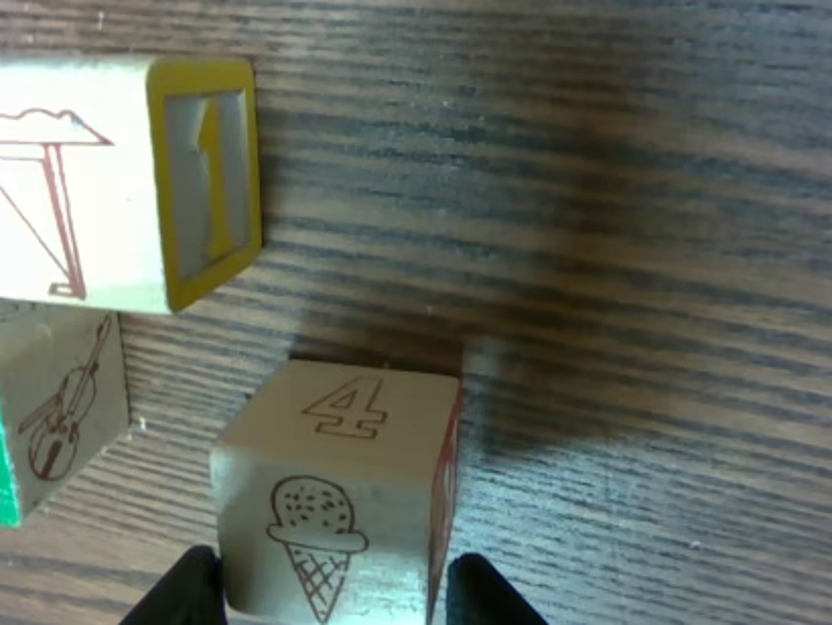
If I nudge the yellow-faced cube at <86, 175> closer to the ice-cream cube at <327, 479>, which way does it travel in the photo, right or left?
Right.
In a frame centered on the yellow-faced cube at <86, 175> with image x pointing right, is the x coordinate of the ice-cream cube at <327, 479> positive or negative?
Positive.
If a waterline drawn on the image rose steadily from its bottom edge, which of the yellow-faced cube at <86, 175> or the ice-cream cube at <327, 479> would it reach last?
The yellow-faced cube.
